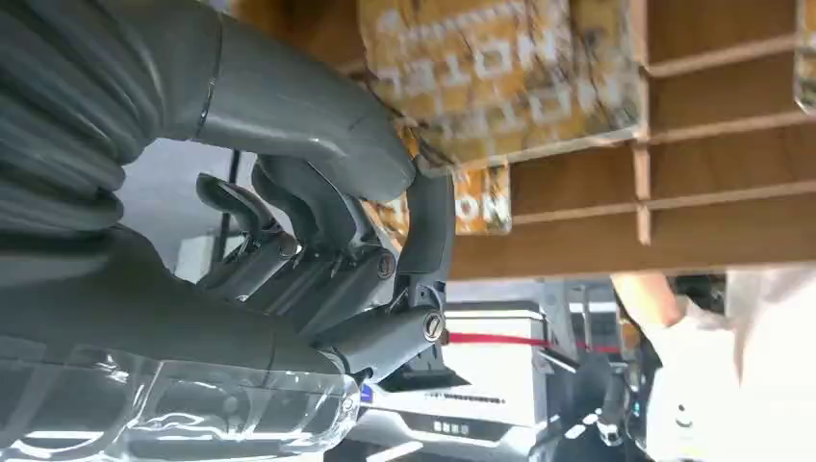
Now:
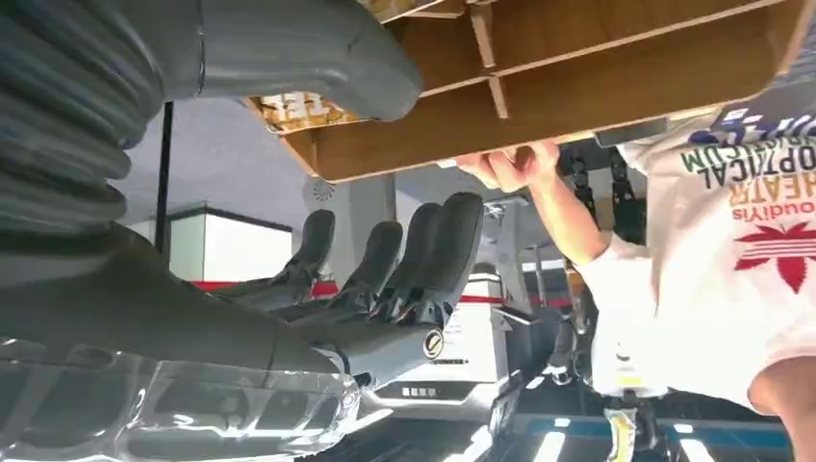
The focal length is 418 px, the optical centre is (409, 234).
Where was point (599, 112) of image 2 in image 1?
[762, 246]
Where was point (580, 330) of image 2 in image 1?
[634, 387]
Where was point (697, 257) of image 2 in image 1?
[789, 336]
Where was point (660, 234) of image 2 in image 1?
[745, 306]
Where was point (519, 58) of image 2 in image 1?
[678, 190]
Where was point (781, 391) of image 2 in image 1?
out of view
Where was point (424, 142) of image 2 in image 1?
[546, 254]
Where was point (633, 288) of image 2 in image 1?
[711, 362]
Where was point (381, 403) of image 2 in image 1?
[411, 435]
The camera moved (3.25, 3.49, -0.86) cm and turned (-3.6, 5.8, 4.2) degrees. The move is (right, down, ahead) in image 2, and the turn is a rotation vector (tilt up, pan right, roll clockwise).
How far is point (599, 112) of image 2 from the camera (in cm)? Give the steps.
Same point in image 1: (762, 246)
Lens distortion: small
Corrected for the turn = (762, 246) rotated by (3.6, -5.8, -4.2) degrees = (695, 197)
Disparity in x = 695 - 599 = 96 px
Pixels from centre = 695 - 409 = 286 px
Depth = (focal length * move right - pixels from centre * move ahead) / disparity = (418 * 3.25 - 286 * (-0.86)) / 96 = (1358.5 - (-245.96)) / 96 = 1604.46 / 96 = 16.7 cm
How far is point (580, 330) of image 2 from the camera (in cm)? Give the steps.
Same point in image 1: (634, 387)
Lens distortion: small
Corrected for the turn = (634, 387) rotated by (3.6, -5.8, -4.2) degrees = (587, 337)
Disparity in x = 587 - 580 = 7 px, too small to triangulate
Depth: about 184.1 cm
